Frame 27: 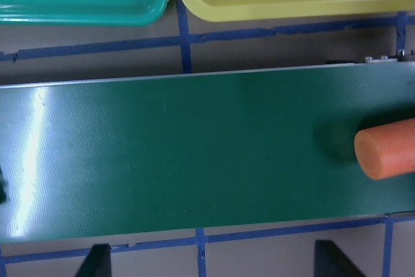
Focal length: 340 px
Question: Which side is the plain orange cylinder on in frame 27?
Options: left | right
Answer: right

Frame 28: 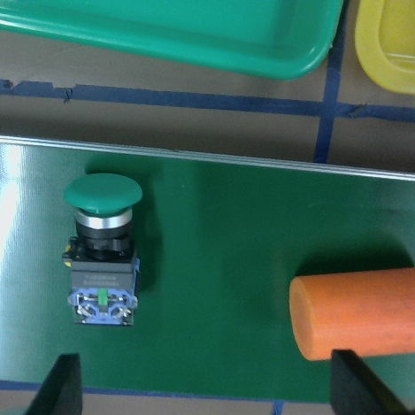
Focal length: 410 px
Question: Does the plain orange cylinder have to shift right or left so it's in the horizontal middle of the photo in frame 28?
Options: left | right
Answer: left

